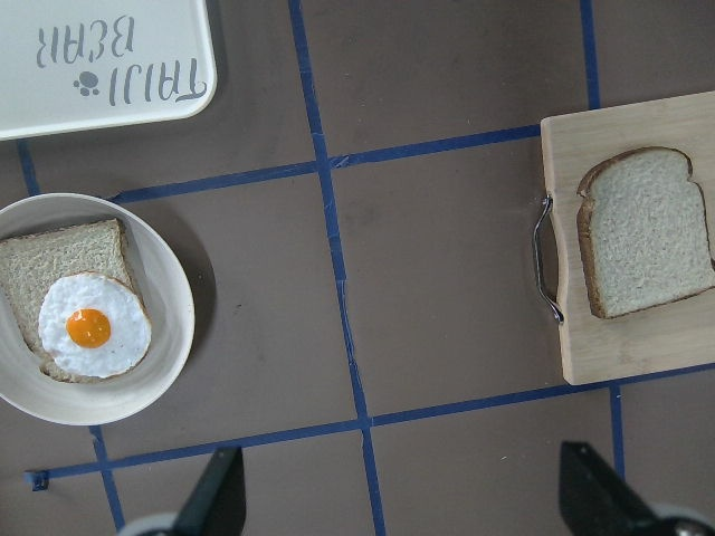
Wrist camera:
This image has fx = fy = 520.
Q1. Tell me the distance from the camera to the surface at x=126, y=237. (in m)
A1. 0.436

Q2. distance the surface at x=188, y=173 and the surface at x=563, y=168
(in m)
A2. 0.315

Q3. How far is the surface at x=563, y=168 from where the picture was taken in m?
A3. 0.434

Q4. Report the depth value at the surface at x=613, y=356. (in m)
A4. 0.464

